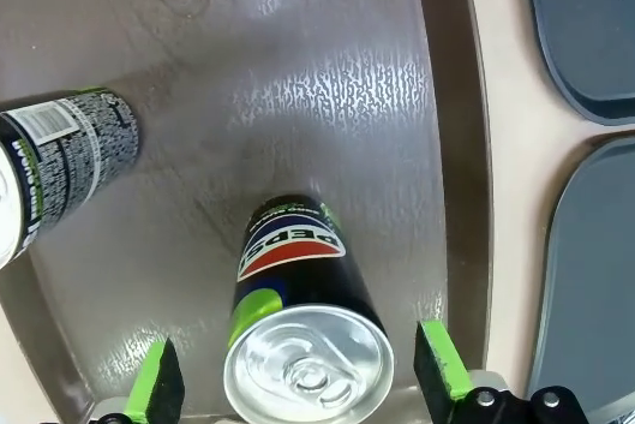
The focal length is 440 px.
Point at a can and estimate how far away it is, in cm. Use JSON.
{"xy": [310, 358], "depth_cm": 12.0}
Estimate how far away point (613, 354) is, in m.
0.268
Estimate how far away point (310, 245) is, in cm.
15.6
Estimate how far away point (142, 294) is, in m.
0.246
